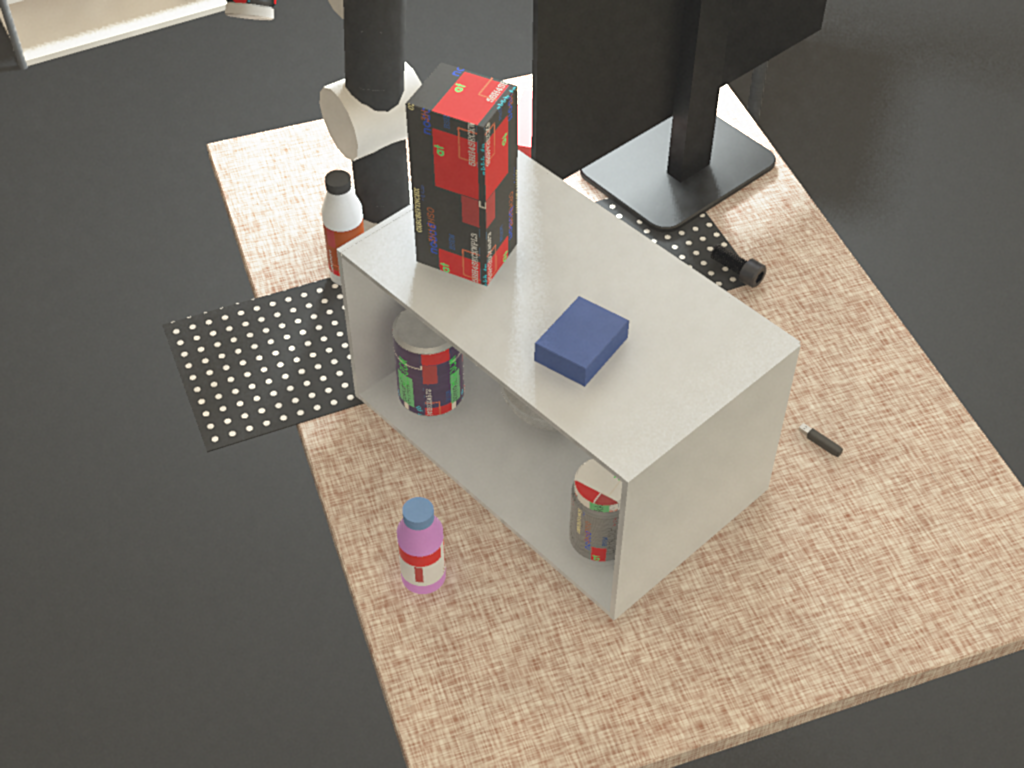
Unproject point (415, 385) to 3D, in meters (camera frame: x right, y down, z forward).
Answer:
(-0.104, 0.002, 1.515)

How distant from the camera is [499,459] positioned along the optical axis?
1.516 metres

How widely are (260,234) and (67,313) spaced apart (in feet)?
3.212

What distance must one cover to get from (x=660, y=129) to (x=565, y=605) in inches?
29.36

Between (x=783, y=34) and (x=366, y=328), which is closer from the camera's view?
(x=366, y=328)

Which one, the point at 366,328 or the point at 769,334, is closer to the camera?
the point at 769,334

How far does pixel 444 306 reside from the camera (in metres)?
1.363

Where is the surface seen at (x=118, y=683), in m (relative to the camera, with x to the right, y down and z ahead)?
(-0.584, 0.445, 2.097)

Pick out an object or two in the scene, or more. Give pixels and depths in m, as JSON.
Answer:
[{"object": "bottle", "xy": [339, 217], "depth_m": 1.617}]

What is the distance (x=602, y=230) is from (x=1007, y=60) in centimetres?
202.6

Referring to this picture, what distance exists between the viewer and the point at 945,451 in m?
1.534

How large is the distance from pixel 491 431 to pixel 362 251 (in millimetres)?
258

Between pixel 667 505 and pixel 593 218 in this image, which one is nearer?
pixel 667 505

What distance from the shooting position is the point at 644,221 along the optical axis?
1.765 metres

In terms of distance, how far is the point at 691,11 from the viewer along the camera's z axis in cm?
162.6

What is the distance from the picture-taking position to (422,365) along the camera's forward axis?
4.880 feet

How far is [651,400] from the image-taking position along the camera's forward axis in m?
1.284

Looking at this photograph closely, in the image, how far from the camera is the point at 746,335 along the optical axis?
133.7 centimetres
